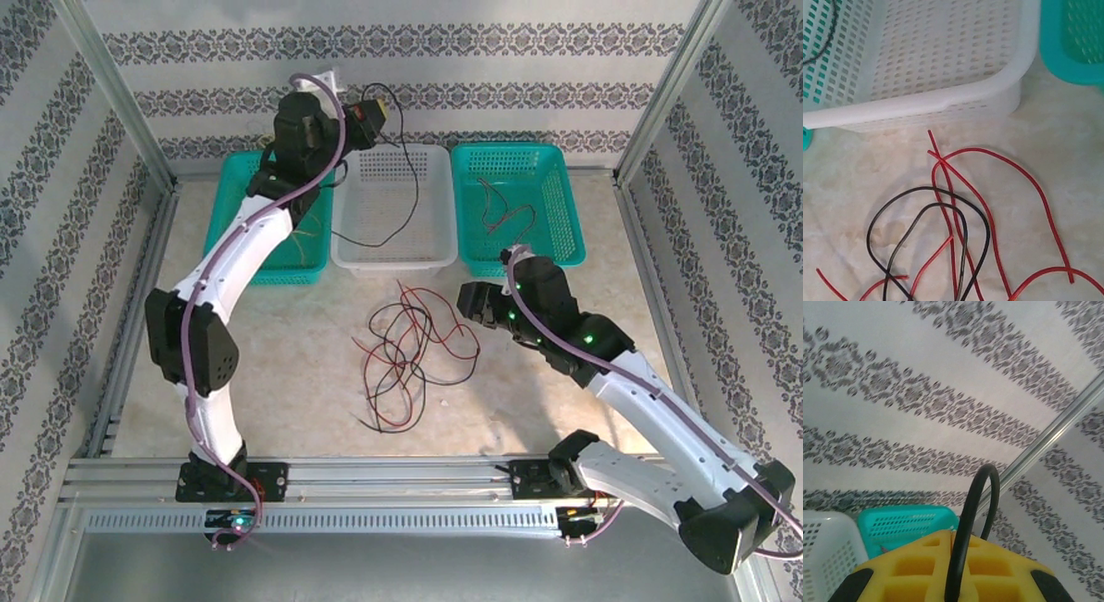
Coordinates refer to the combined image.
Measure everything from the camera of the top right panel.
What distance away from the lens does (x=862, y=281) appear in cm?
35.2

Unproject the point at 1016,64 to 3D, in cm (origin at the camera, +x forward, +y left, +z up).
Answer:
(25.0, -4.1, 5.6)

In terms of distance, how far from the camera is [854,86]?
437mm

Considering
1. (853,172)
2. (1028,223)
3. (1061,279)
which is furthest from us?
(853,172)

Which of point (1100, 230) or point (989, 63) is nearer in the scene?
point (1100, 230)

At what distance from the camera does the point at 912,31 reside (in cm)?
44.9

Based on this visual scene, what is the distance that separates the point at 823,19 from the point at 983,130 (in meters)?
0.229

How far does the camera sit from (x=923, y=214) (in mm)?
355

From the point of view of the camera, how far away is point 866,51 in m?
0.461

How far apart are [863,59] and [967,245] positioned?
10.63 inches

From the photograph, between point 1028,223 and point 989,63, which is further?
point 989,63

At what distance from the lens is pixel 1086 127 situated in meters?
0.326

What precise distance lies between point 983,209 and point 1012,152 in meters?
0.058

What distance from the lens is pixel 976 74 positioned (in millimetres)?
386

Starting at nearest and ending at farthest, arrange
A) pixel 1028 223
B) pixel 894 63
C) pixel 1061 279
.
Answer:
pixel 1061 279, pixel 1028 223, pixel 894 63

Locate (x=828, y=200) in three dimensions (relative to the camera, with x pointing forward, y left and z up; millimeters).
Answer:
(412, 146, -58)

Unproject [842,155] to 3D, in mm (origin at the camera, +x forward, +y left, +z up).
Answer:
(430, 134, -6)

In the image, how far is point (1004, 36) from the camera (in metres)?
0.389

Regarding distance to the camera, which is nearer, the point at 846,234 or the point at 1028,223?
the point at 1028,223

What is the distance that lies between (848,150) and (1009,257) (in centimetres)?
23.0

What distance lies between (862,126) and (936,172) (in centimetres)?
10.2

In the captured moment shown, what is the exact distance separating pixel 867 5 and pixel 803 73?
148mm

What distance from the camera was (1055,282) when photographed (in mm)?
285
